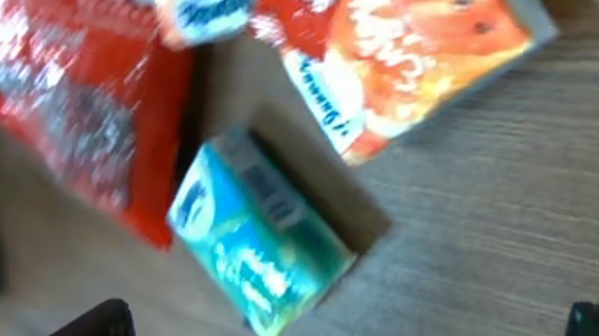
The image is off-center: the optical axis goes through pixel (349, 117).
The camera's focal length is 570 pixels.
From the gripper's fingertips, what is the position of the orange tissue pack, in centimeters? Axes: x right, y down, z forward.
(2.1, -5.9, 5.4)

